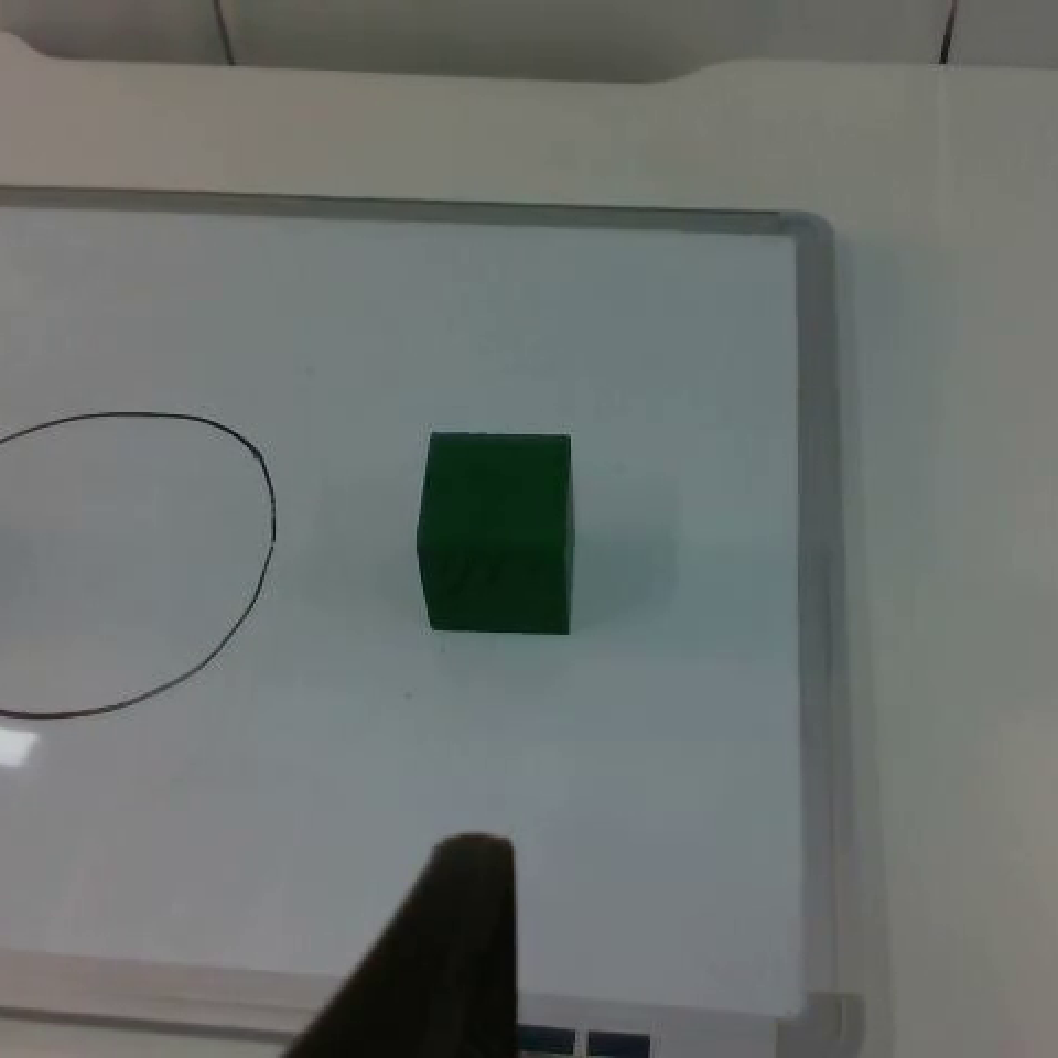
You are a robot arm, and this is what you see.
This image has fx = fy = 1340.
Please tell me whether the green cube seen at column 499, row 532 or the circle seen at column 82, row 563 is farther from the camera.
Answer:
The circle, it's more distant.
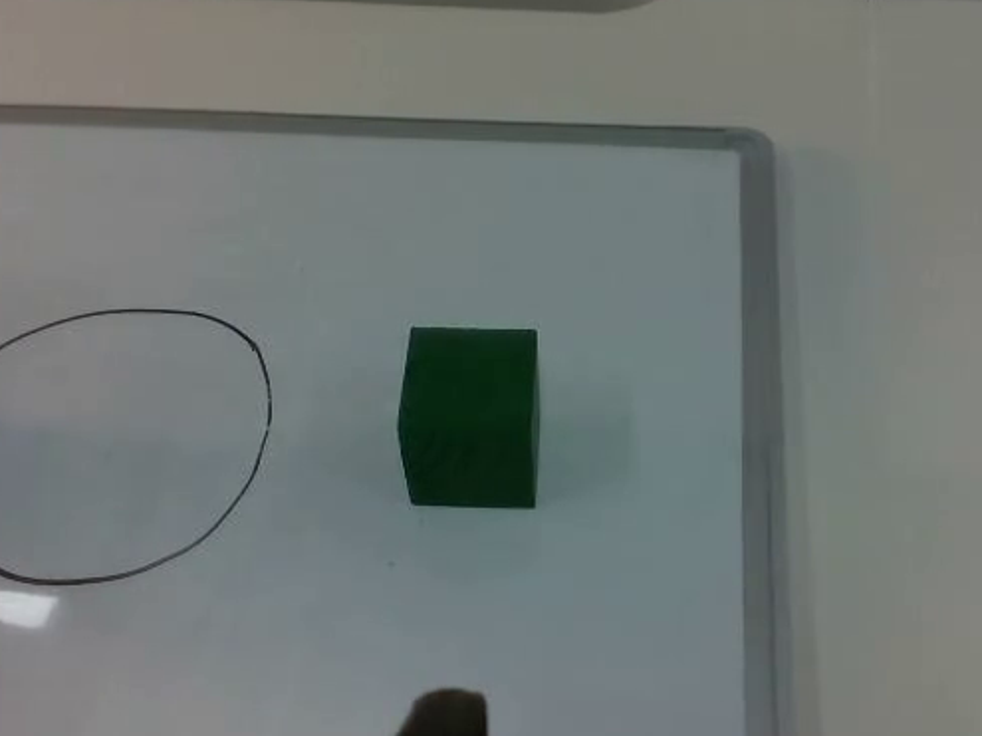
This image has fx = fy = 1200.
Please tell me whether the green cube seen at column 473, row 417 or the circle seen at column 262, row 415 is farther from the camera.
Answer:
The circle, it's more distant.
